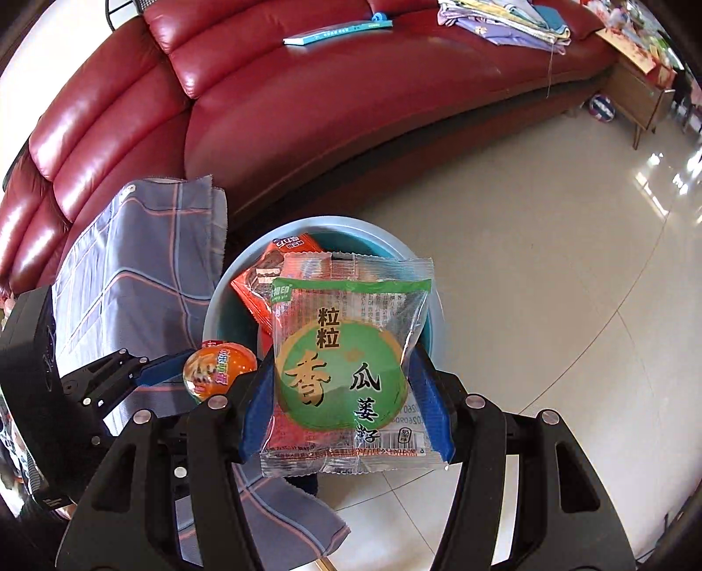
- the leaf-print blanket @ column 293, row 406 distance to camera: not in the image
